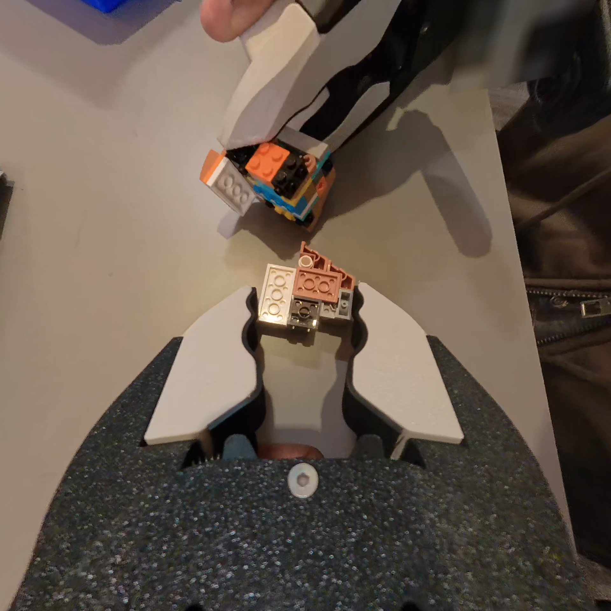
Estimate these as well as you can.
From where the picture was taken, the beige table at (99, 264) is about 14.4 cm away.
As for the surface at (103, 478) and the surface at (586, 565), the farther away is the surface at (586, 565).
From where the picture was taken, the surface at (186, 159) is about 17.0 cm away.
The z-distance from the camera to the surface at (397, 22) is 12.5 cm.
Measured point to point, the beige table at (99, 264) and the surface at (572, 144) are 30.6 cm apart.
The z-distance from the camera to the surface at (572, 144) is 17.0 cm.
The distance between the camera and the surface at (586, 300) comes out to 15.4 cm.
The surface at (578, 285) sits 15.8 cm from the camera.
